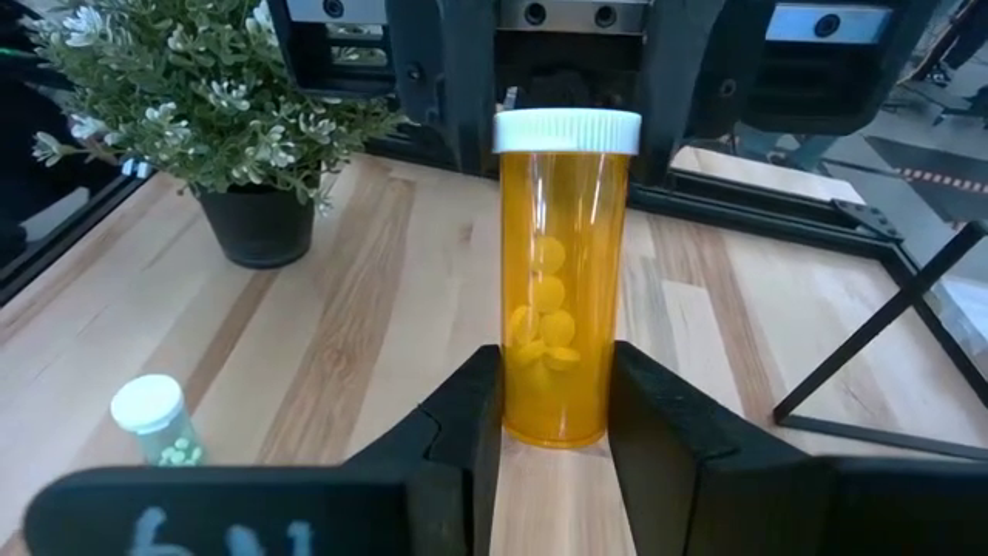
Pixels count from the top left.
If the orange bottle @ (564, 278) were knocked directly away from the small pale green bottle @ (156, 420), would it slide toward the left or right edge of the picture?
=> Right.
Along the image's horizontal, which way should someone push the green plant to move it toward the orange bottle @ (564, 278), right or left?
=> Right.
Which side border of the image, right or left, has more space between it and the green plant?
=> Right.
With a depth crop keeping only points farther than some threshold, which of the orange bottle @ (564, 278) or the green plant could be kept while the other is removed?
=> The green plant.
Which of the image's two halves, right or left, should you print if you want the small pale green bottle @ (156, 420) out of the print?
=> Right.
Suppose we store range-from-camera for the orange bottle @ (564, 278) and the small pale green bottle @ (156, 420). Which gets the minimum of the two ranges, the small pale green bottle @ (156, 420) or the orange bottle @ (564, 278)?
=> The orange bottle.
